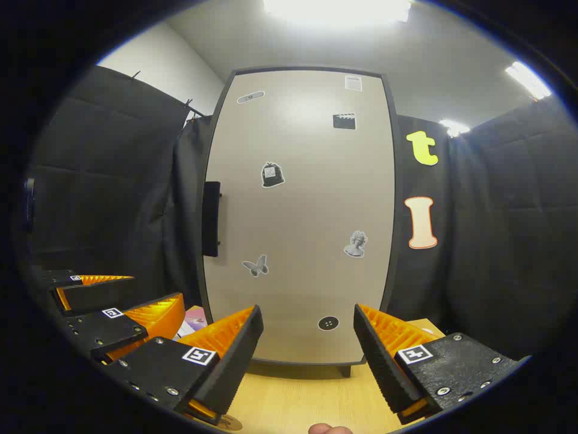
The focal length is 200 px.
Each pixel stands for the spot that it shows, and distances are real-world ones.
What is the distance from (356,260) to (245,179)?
0.856ft

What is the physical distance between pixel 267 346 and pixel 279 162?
449mm

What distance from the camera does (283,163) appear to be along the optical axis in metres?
0.331

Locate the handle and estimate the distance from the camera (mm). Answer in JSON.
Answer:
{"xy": [212, 218], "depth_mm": 316}

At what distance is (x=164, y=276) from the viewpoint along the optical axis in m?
0.951

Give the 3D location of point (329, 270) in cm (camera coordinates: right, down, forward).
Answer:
(7.2, 10.8, 32.4)

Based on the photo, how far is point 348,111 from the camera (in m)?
0.314

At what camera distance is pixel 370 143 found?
30.8 centimetres

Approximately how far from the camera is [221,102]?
1.140ft

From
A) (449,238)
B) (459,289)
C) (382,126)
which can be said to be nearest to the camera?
(382,126)

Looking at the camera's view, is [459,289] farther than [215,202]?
Yes

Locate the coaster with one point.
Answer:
(231, 423)

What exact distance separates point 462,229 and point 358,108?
0.770m

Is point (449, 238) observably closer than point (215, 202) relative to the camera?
No

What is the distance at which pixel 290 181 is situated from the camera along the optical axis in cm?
33.0

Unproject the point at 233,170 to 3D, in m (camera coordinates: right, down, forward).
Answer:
(-0.105, -0.098, 0.342)

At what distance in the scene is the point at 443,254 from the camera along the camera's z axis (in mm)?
680

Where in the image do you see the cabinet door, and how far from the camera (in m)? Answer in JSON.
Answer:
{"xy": [300, 229], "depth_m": 0.329}

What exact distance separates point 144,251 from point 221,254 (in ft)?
2.862

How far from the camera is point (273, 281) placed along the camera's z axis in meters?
0.337
